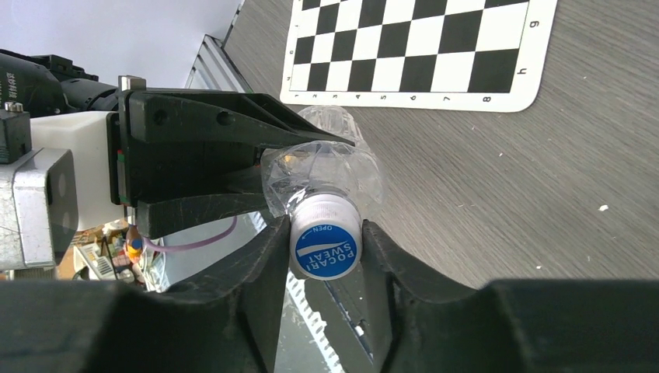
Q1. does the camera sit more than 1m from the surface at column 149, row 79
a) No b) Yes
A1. a) No

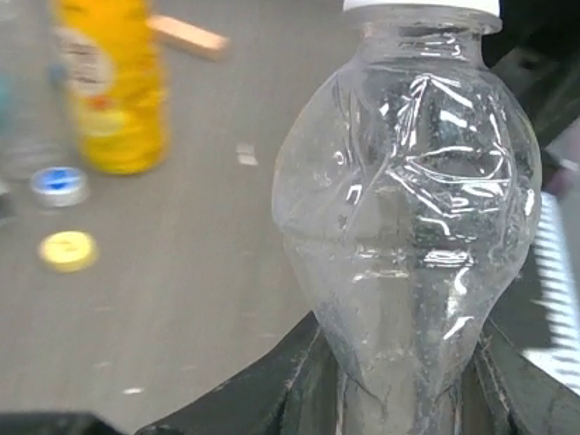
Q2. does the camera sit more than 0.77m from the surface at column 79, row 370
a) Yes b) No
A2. b) No

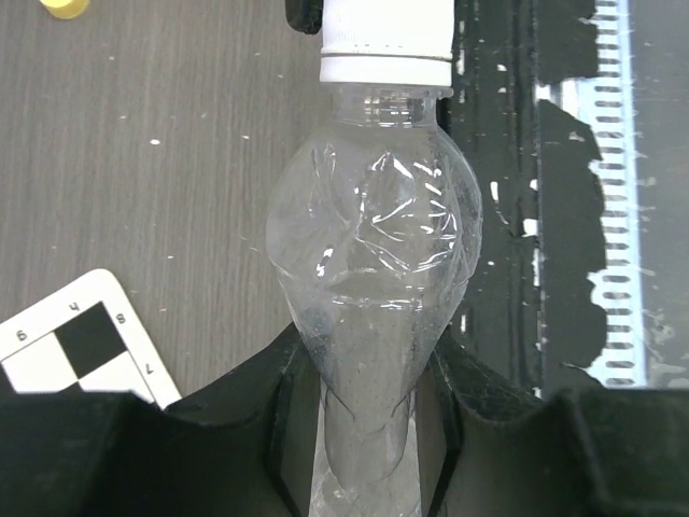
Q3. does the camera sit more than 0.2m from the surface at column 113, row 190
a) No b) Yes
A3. b) Yes

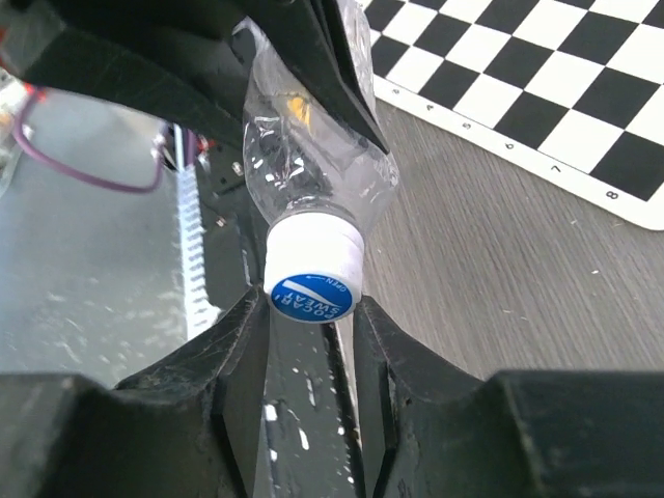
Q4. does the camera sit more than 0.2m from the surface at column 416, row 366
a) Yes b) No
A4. b) No

